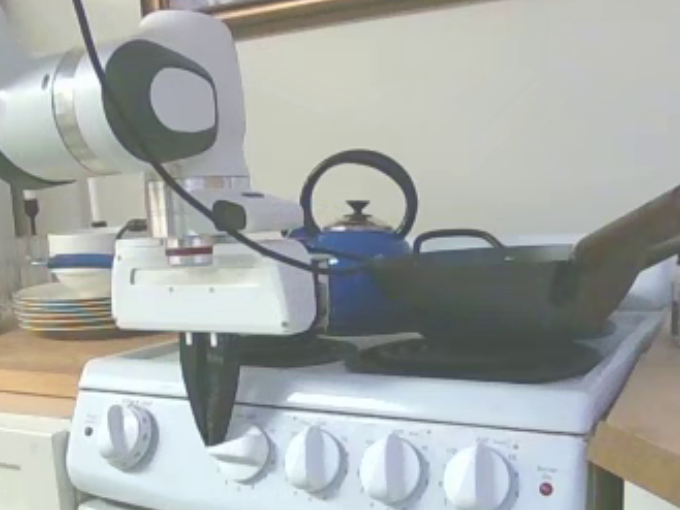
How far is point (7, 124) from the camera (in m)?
0.586
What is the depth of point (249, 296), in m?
0.638
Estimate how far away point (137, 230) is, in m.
0.717
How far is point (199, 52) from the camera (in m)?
0.624
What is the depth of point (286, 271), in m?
0.619
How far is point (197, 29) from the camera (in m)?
0.628
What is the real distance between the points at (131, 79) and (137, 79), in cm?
0.4
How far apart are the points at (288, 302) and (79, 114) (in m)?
0.197
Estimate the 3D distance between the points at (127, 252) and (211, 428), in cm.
16.8
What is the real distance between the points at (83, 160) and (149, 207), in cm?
8.5
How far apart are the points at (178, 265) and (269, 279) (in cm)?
10.0
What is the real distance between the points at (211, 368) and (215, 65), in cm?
24.3
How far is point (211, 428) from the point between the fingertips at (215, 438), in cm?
1.7
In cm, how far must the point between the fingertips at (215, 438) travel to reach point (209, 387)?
4.9
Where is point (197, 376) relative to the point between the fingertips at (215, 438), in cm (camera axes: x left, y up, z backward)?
1.4, 5.4, 1.0
